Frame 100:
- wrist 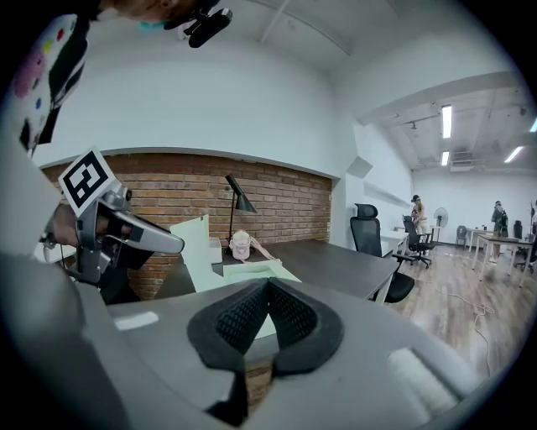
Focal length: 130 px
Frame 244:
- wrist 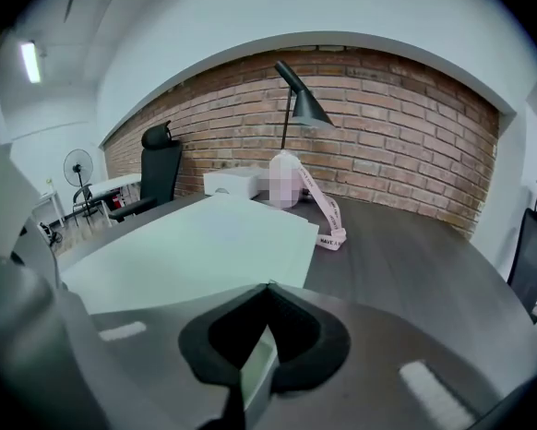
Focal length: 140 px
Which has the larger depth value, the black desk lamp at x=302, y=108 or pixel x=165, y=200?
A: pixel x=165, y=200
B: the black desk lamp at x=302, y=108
A
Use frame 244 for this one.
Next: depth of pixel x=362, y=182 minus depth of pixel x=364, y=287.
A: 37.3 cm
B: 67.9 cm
A
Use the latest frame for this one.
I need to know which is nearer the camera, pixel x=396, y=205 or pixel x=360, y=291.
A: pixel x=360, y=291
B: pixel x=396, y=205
A
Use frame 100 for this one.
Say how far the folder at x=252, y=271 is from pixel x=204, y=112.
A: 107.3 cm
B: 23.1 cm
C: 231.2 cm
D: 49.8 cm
A
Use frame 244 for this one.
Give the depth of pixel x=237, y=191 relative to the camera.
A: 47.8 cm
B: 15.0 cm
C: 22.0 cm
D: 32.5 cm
A
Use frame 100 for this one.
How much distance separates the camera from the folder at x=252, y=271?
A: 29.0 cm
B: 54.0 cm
B
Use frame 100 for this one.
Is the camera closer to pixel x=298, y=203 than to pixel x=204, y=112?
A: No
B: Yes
A
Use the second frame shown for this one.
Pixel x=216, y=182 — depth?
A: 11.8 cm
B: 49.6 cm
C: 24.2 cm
B
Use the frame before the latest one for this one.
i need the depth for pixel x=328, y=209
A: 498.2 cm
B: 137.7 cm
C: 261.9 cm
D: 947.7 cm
B
